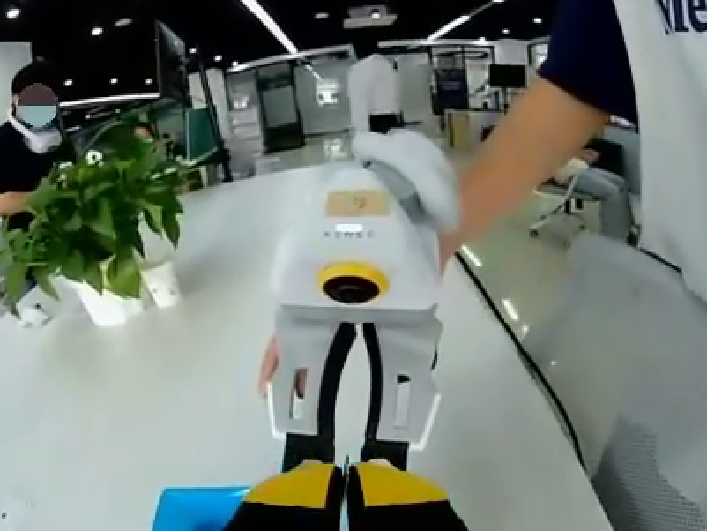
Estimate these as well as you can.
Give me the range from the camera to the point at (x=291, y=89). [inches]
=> 205.4 in
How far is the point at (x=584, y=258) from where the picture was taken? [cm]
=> 33.7 cm
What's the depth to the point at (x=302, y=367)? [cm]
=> 18.2 cm
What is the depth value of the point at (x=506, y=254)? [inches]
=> 92.2 in
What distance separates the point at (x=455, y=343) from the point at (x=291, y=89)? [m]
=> 5.650 m
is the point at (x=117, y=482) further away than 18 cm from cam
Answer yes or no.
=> yes
